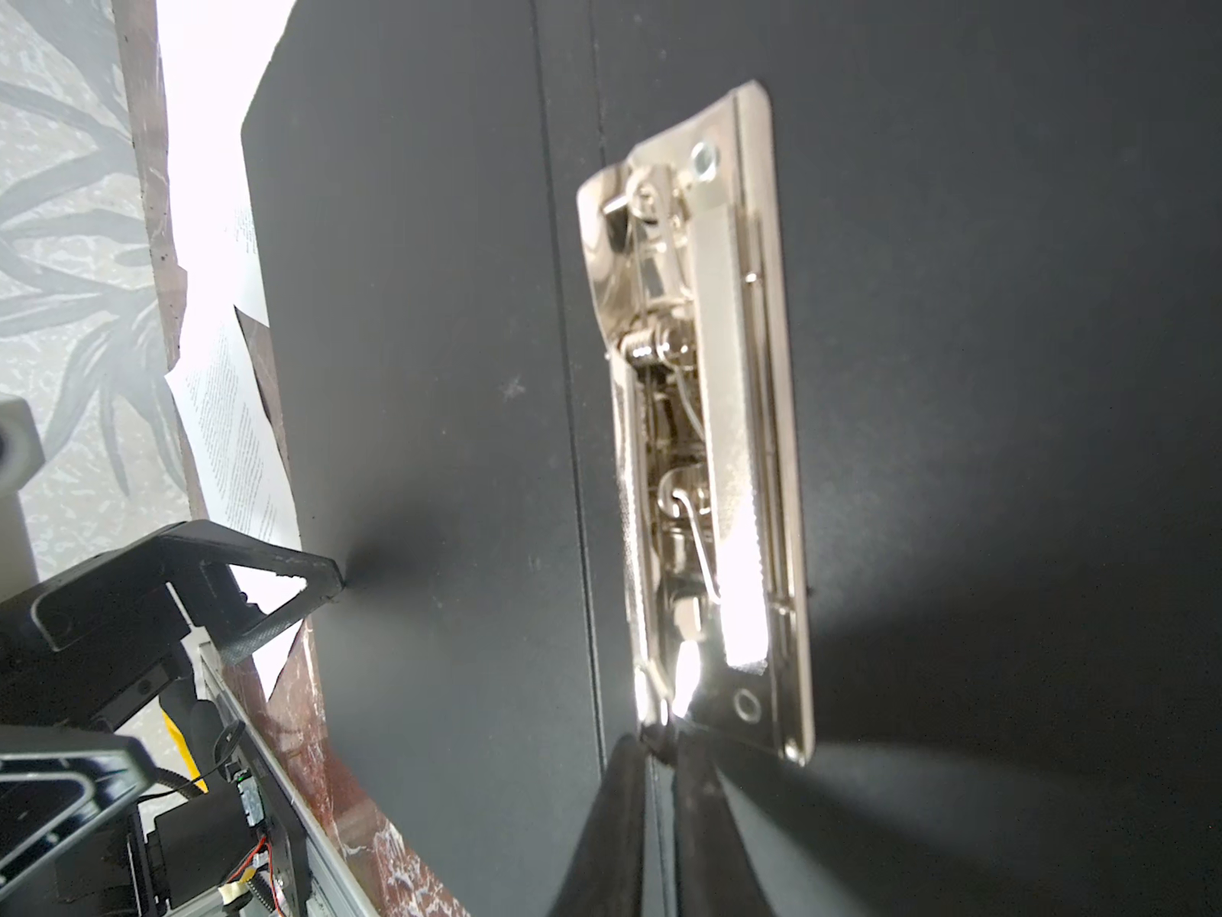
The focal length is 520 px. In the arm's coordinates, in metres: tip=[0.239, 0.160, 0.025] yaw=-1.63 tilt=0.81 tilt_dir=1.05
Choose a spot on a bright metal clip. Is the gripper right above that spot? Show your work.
Bright metal clip: at (725, 413)
Where the gripper would land: (687, 727)
Gap right in the image ~ 0.014 m
Gap up in the image ~ 0.060 m
Image right, in the arm's axes = (cos(yaw), sin(yaw)) = (cos(-1.63), sin(-1.63)) = (-0.059, -0.998)
Image up, in the arm's axes = (-sin(yaw), cos(yaw)) = (0.998, -0.059)
Move = gap right * image right + gap up * image up = 0.014 * (-0.059, -0.998) + 0.060 * (0.998, -0.059) = (0.059, -0.018) m
New position = tip + move = (0.239, 0.160) + (0.059, -0.018) = (0.298, 0.142) m
Distance to move = sqrt(0.059**2 + (-0.018)**2) = 0.062 m
Lined up (within 0.02 m)? 0.062 >= 0.02, so no
